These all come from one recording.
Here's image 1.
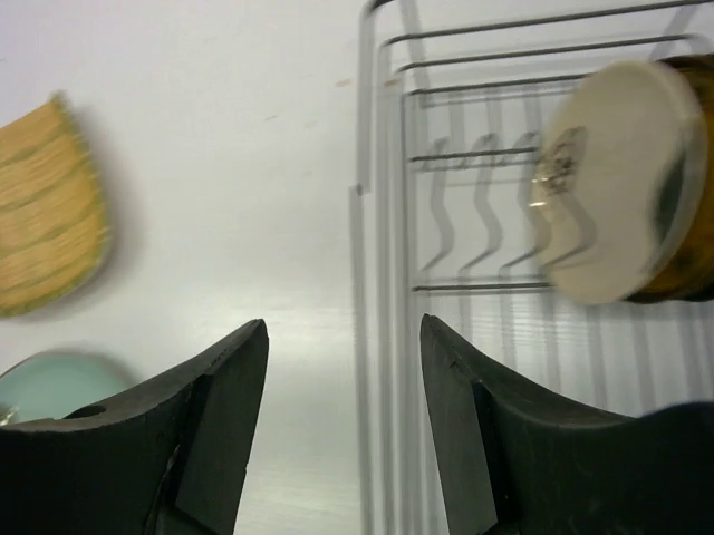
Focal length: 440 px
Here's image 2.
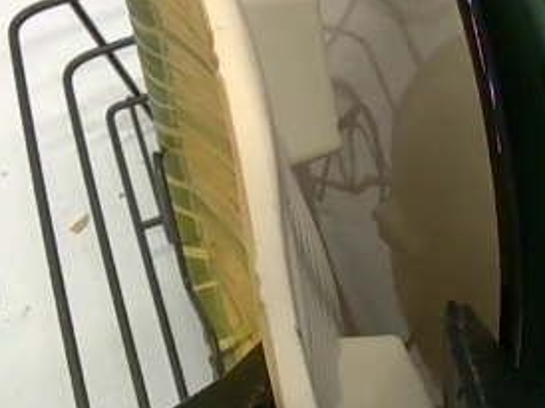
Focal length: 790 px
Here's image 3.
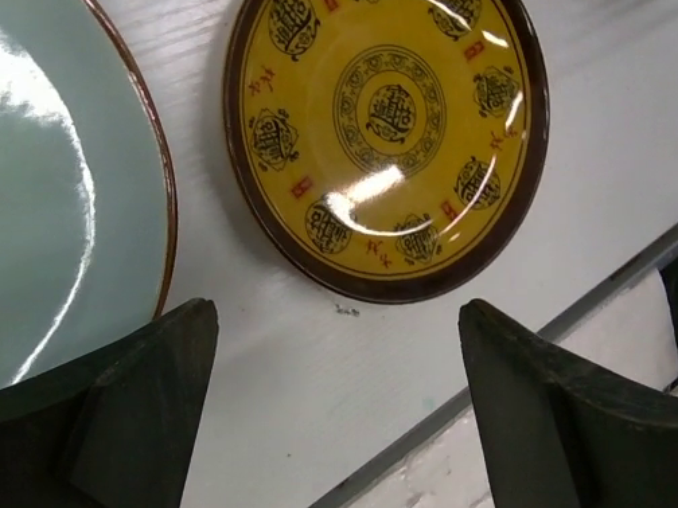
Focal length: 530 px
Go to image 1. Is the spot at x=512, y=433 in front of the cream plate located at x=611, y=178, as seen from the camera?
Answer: yes
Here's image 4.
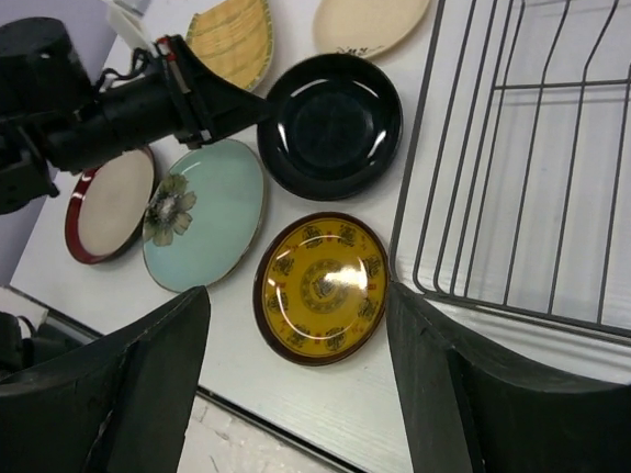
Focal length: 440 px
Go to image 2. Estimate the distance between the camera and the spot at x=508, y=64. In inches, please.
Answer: 6
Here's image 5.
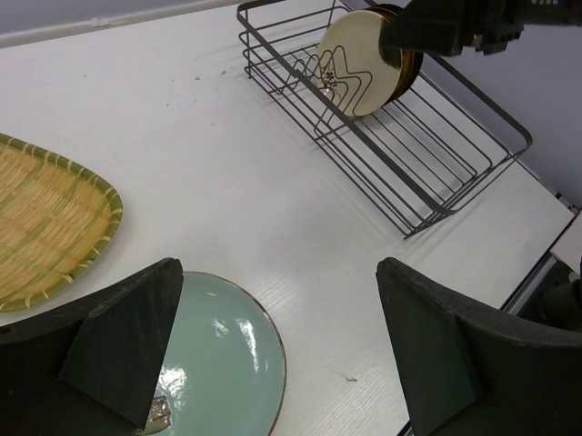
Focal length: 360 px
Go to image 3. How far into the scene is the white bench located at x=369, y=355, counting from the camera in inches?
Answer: 9
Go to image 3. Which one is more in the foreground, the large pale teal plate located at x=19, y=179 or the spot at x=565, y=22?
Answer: large pale teal plate located at x=19, y=179
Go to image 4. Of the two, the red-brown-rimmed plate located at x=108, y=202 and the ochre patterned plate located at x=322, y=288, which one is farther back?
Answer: red-brown-rimmed plate
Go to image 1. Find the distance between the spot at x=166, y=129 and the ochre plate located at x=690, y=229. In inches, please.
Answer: 17
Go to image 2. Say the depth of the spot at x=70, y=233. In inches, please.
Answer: 14
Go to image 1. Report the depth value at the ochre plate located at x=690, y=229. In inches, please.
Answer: 9
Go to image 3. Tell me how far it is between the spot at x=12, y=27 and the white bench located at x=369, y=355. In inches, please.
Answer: 7
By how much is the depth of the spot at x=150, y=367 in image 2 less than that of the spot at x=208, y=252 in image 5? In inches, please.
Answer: 4
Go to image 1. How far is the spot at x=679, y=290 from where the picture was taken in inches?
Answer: 10
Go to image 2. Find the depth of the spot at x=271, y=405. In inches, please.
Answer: 4
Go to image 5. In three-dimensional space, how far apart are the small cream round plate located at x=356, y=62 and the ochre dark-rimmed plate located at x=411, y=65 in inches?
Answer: 3
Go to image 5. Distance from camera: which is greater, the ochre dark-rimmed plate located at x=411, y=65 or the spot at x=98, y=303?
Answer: ochre dark-rimmed plate located at x=411, y=65
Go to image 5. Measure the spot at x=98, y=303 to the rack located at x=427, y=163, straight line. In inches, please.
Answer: 23
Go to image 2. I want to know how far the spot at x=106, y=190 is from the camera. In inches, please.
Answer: 14
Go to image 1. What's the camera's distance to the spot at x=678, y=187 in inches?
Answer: 9
